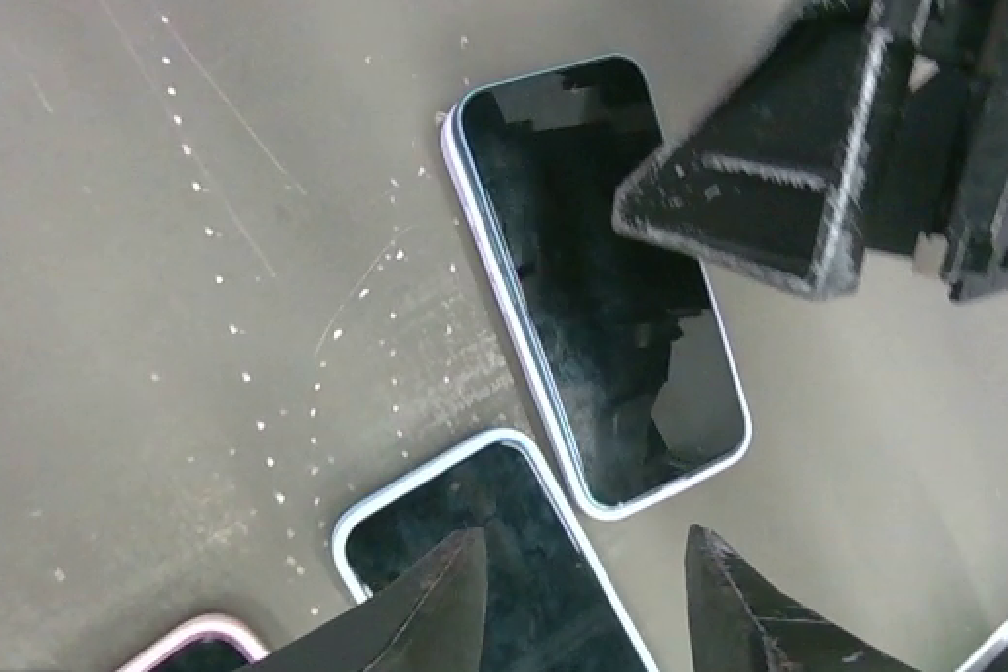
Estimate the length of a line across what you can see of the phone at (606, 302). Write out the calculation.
Physical size ≈ 14.8 cm
Endpoints: (531, 77), (669, 492)
Apparent size = √((669 − 531)² + (492 − 77)²) = 437 px
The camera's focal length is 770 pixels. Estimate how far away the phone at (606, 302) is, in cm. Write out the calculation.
Distance from the camera = focal length × physical size ÷ apparent size = 770 × 14.8 ÷ 437 = 26.1 cm
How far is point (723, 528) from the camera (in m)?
0.30
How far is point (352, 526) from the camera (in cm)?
24.1
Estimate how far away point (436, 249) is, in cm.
25.6
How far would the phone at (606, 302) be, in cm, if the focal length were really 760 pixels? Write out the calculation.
Distance from the camera = focal length × physical size ÷ apparent size = 760 × 14.8 ÷ 437 = 25.7 cm
